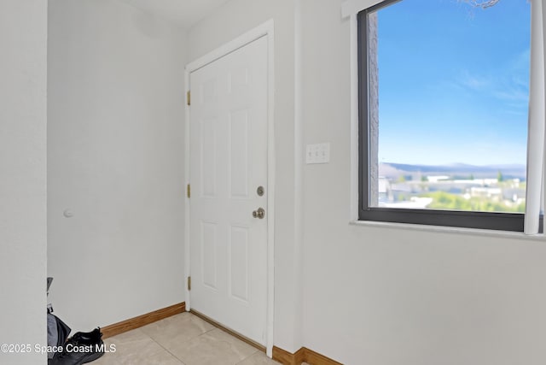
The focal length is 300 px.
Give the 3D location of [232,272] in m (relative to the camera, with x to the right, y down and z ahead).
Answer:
(-0.29, 0.64, 2.16)

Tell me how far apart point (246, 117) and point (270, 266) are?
0.99 meters

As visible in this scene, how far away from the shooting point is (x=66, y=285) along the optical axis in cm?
196

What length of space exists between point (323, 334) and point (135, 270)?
4.80ft

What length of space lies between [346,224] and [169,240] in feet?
5.05

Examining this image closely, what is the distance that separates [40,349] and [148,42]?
7.14 ft

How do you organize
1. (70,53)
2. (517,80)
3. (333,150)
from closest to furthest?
(517,80), (333,150), (70,53)

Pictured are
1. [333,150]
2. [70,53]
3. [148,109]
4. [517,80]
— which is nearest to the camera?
[517,80]

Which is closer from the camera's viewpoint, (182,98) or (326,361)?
(326,361)

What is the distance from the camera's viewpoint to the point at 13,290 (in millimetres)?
858

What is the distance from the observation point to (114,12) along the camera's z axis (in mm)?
2182

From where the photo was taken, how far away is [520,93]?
1194 mm

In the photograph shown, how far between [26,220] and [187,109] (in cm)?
184

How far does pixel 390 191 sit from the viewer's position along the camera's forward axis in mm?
1557

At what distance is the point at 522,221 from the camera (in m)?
1.17

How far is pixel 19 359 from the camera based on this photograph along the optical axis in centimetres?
86

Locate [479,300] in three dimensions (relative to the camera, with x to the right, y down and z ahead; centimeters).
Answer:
(84, 48, 123)

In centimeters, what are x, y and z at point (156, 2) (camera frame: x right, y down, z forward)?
(-86, -132, 222)

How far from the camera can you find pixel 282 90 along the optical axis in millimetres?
1826

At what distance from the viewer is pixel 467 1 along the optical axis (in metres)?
1.32

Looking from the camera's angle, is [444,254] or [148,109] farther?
[148,109]

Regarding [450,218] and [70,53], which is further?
[70,53]

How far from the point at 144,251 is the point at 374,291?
172cm
